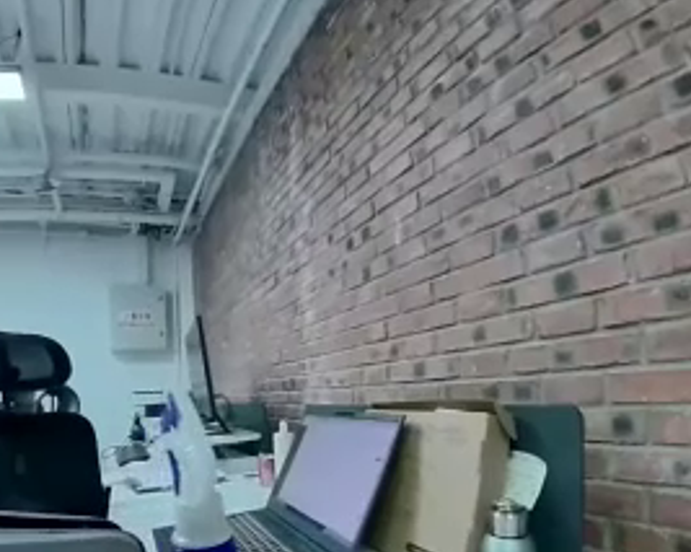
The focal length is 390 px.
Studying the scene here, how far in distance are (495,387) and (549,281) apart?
0.209 m

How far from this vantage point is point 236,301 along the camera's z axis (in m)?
1.992

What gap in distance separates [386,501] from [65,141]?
2.677m

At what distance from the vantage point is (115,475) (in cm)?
104.4

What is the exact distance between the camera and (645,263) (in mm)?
503

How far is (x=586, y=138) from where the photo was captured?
0.597 m

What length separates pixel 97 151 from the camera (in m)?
2.209

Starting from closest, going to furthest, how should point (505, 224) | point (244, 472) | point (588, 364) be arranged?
point (588, 364), point (505, 224), point (244, 472)

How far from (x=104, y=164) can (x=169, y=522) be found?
7.727 feet

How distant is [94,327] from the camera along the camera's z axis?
257.5 cm

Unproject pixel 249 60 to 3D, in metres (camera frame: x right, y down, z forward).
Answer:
(-0.367, -0.894, 1.533)

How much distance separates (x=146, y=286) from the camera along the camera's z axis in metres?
2.821

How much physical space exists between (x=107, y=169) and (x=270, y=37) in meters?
1.453

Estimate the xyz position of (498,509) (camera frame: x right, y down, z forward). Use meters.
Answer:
(0.187, 0.263, 0.398)

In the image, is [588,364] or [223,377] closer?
[588,364]

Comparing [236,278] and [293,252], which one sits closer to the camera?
[293,252]

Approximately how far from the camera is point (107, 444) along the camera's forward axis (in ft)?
7.761

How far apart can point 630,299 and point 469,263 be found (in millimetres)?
312

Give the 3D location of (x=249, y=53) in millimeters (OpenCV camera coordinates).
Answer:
(-459, -1164, 1917)

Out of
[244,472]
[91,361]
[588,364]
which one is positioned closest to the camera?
[588,364]

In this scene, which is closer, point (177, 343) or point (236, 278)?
point (236, 278)

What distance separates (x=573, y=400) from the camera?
55.7 cm

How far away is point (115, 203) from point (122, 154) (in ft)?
1.989
